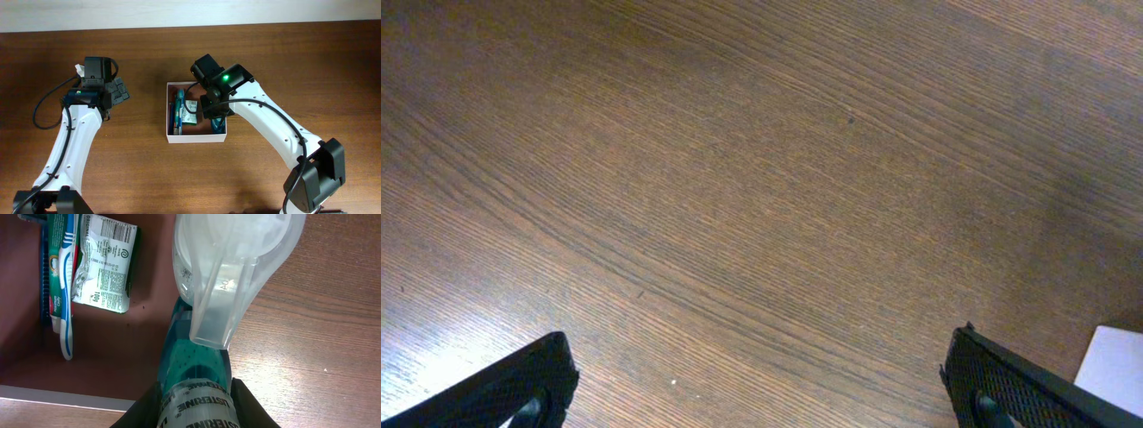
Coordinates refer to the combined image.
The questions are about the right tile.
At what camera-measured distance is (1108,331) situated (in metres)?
0.235

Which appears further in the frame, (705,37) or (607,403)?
(705,37)

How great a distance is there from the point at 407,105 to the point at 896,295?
365 millimetres

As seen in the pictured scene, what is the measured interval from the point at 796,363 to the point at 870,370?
0.046m

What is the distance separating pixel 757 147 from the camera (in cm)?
26.1

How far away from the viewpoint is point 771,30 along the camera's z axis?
271 millimetres

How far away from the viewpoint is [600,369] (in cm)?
24.8

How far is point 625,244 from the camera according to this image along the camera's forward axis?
25.6 cm

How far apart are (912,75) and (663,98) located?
172 millimetres

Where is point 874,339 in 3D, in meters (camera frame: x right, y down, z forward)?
(0.070, 0.079, 0.244)

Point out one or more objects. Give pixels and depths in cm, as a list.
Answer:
- bare brown wooden table [763,178]: 25.8 cm

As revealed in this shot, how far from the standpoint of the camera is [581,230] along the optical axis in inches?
10.18

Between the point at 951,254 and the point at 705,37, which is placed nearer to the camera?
the point at 951,254

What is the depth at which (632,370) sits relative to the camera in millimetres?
247

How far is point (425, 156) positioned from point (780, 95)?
0.253m

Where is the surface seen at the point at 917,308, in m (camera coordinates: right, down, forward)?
(0.098, 0.060, 0.245)

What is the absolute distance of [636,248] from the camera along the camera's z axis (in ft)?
0.839
